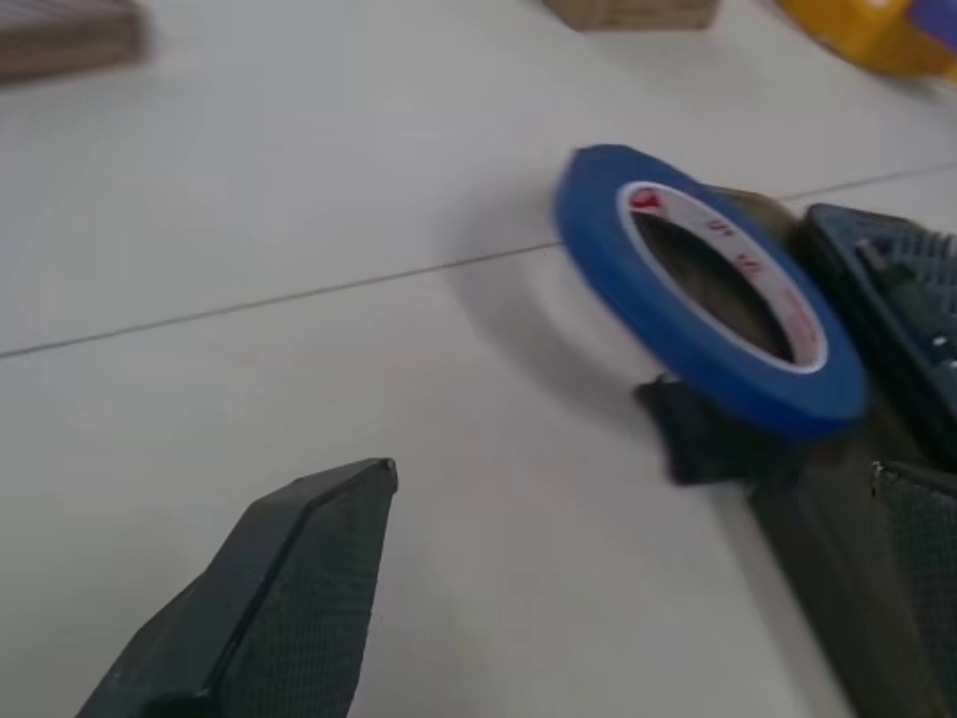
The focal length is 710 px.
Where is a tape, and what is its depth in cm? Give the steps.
Pixel: (802, 391)
Endpoints: (578, 152), (840, 429)
Apparent size = √((840 - 578)² + (429 - 152)²) = 381 px
Physical size ≈ 11.0 cm
Depth = focal length · physical size / apparent size = 710 · 11.0 / 381 = 20.5 cm
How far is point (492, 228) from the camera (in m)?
0.22
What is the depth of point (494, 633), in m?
0.14
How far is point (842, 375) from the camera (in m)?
0.21
